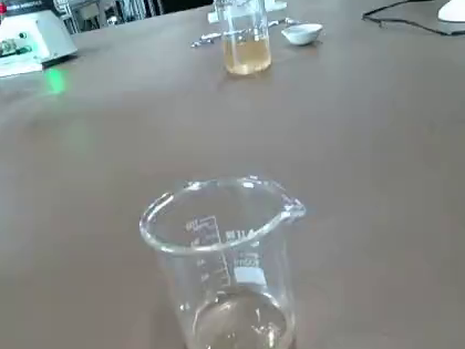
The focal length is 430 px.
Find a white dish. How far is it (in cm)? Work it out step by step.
Pixel: (302, 33)
Edges: (284, 37), (320, 32)
Apparent span = √((320 - 284)² + (37 - 32)²) = 36 px
Real span ≈ 6.0 cm
Distance = focal length · real span / apparent span = 430 · 6.0 / 36 = 71.7 cm
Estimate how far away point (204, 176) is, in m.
0.370
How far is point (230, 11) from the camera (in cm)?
61.1
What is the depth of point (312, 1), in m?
1.192
